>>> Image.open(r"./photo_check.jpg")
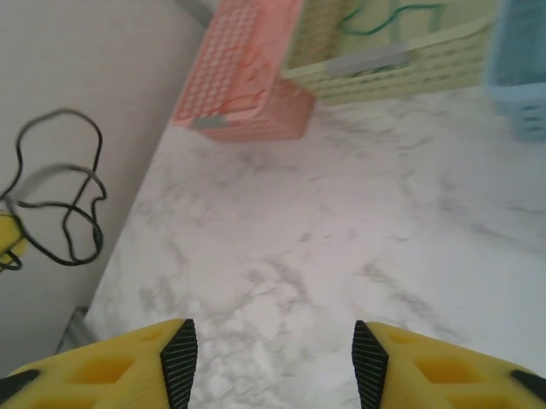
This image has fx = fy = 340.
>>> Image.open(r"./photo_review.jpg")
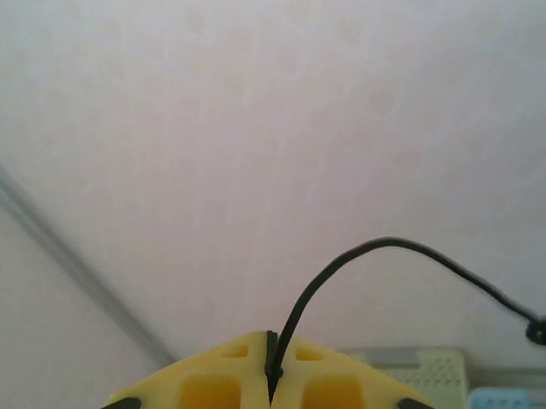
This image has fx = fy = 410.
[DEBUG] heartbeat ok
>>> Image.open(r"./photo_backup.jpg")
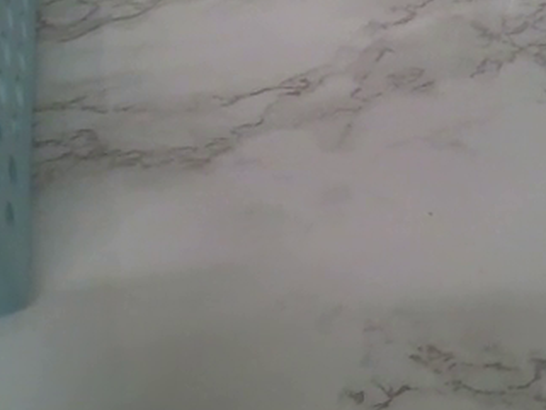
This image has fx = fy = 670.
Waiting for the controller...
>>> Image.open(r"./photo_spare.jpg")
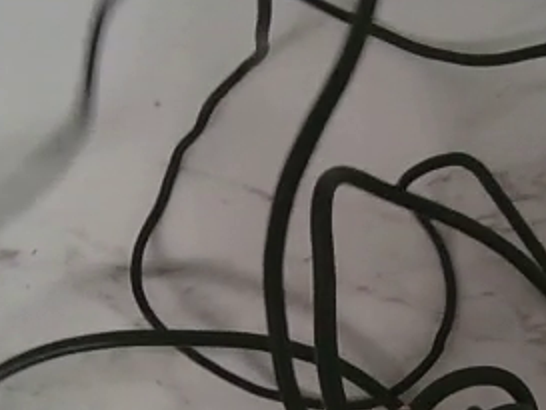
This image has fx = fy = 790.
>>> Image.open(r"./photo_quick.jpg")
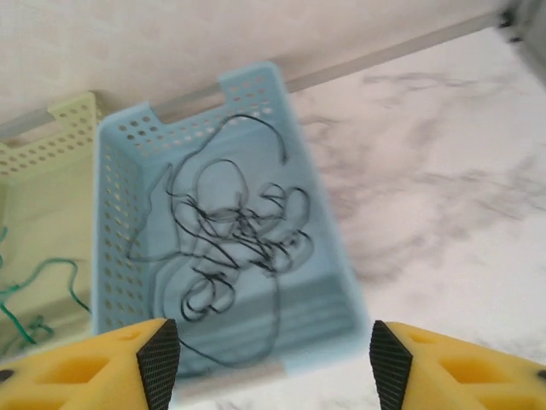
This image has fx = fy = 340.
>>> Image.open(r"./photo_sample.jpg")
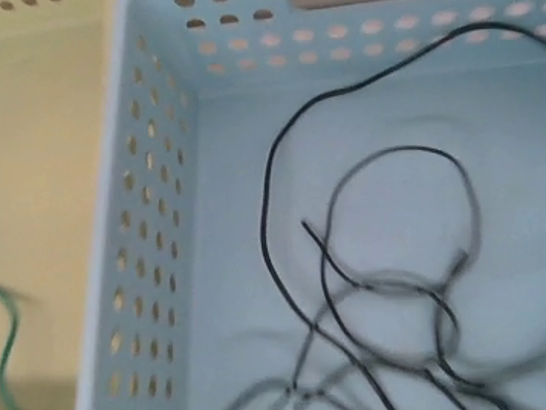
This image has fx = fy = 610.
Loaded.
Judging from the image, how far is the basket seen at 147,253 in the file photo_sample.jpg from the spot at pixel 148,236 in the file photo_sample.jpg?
Roughly 0.7 cm
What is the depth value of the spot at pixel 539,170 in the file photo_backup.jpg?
Roughly 20.0 cm
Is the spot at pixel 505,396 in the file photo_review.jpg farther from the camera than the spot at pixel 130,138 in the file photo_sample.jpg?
Yes
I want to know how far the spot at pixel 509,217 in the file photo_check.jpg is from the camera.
Roughly 25.2 cm
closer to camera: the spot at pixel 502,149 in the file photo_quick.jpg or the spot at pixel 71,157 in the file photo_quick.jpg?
The spot at pixel 502,149 in the file photo_quick.jpg
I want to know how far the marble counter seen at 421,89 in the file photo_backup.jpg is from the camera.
Roughly 22.0 cm
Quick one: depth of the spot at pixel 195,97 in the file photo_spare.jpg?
Roughly 14.2 cm
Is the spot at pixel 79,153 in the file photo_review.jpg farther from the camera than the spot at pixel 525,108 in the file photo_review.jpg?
Yes
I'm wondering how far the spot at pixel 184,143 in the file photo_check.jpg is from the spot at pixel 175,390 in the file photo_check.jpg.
Roughly 60.5 cm
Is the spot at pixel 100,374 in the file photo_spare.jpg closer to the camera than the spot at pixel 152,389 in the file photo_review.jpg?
No
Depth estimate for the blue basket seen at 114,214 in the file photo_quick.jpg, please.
Roughly 34.4 cm
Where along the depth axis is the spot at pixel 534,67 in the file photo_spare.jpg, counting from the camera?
Roughly 12.4 cm
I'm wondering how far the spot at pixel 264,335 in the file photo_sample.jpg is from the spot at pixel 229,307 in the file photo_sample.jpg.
Roughly 2.1 cm
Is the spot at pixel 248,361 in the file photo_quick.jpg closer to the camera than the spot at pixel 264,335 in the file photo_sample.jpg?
No
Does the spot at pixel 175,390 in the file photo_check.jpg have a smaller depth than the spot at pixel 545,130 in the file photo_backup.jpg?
Yes
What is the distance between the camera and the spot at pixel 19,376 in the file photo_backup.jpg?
Roughly 16.3 cm
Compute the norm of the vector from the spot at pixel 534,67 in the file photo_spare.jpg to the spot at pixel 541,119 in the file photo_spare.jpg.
Roughly 0.8 cm
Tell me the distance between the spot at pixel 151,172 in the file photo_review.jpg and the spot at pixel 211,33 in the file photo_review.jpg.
Roughly 23.1 cm
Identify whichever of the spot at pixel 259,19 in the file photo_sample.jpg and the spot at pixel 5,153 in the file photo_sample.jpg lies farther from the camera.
The spot at pixel 5,153 in the file photo_sample.jpg
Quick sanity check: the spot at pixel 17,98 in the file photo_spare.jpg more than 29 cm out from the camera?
No
